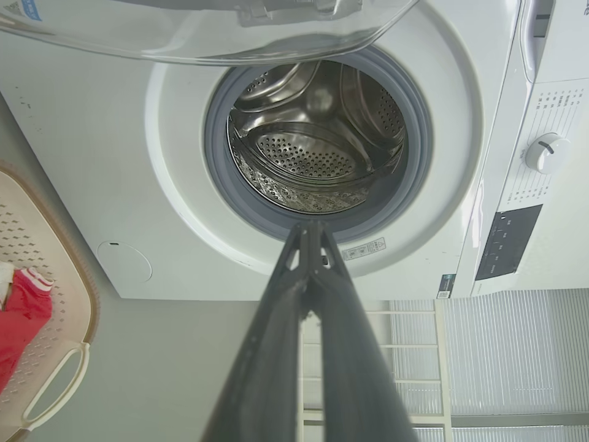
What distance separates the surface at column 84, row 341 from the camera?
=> The depth is 44.7 cm.
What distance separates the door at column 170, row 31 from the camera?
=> The depth is 37.0 cm.
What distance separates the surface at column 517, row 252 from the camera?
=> The depth is 52.0 cm.
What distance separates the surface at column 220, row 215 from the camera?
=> The depth is 54.0 cm.
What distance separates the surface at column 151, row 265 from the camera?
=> The depth is 61.3 cm.
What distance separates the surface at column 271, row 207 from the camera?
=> The depth is 56.3 cm.
